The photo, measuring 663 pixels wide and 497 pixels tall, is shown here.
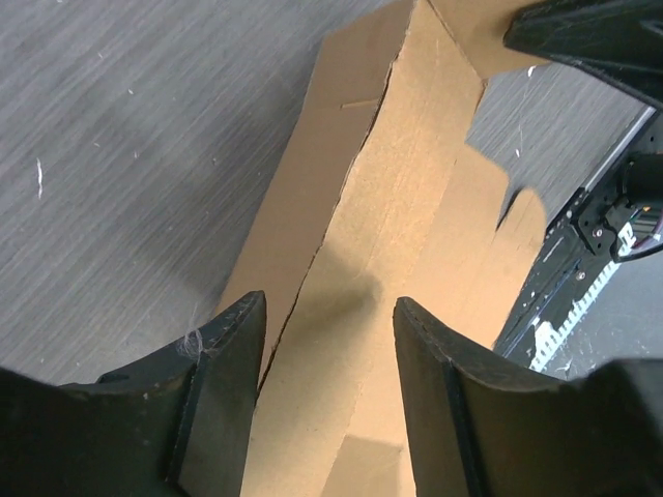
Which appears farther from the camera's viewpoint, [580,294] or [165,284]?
[580,294]

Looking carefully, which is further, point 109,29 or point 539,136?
point 539,136

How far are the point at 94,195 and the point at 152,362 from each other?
0.792 feet

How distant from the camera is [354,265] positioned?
0.494 ft

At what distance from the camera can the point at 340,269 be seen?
0.481 feet

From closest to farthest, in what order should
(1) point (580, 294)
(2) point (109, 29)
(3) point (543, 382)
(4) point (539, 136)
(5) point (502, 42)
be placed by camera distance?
(3) point (543, 382)
(5) point (502, 42)
(2) point (109, 29)
(4) point (539, 136)
(1) point (580, 294)

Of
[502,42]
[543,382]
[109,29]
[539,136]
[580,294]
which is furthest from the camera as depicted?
[580,294]

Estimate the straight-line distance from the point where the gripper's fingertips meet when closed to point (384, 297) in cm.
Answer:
3.0

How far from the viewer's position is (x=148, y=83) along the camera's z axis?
27.9 centimetres

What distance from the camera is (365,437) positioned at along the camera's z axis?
1.301ft

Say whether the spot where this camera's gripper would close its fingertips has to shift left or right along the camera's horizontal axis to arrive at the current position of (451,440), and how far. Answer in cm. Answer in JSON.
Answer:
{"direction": "right", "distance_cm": 2.5}

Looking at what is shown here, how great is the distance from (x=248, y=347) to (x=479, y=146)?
1.177 feet

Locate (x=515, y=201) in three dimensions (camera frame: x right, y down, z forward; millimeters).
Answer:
(196, -52, 431)

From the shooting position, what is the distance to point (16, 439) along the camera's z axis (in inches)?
1.47

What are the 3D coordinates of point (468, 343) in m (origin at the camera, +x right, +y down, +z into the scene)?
(0.033, 0.022, 0.096)

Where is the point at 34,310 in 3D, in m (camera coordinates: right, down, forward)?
(-0.205, 0.041, 0.277)

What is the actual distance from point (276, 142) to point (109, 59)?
0.408 feet

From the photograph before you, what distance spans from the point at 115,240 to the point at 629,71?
0.302 meters

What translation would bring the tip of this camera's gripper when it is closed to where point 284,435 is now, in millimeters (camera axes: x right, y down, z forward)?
(-16, 53, 2)

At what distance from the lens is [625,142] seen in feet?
1.591

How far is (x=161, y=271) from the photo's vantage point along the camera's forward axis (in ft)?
1.000

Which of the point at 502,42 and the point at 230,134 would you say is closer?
the point at 502,42

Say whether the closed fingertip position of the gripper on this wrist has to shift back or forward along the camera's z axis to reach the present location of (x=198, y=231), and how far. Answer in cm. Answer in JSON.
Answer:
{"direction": "forward", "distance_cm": 16.1}

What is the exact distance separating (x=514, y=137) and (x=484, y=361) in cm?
39.7

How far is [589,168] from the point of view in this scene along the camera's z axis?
0.472 m

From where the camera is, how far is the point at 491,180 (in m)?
0.412

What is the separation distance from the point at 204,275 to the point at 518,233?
33.0 centimetres
